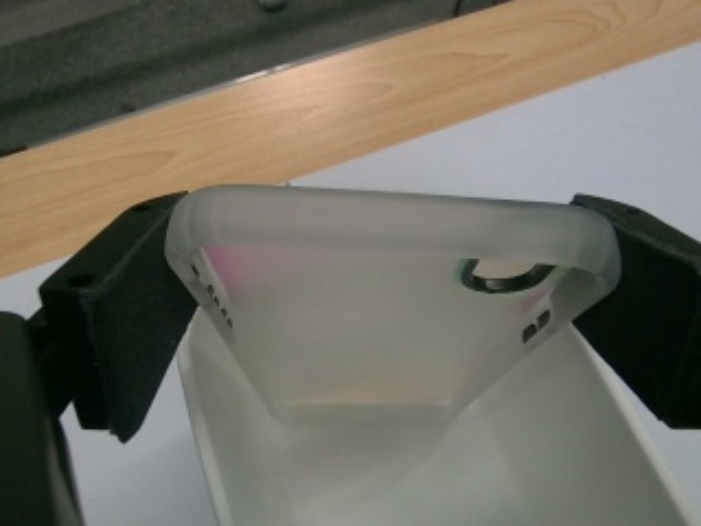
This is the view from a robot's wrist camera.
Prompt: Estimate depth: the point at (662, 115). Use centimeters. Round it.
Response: 27 cm.

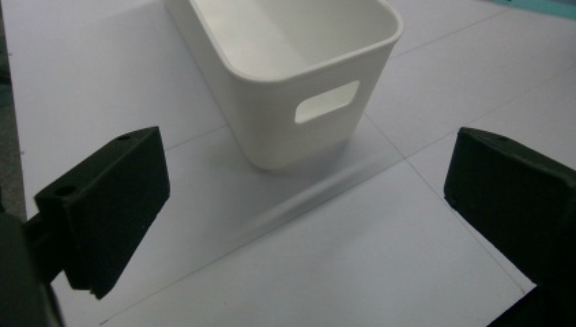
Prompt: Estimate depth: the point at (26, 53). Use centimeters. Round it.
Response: 27 cm.

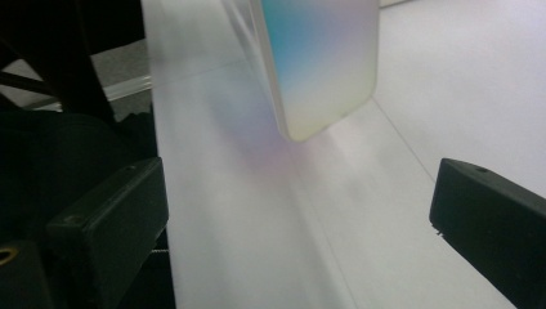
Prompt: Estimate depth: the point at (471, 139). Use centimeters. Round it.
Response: 22 cm.

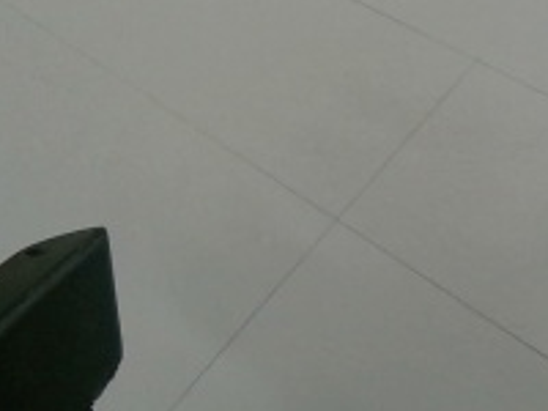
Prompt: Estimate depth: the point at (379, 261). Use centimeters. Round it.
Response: 20 cm.

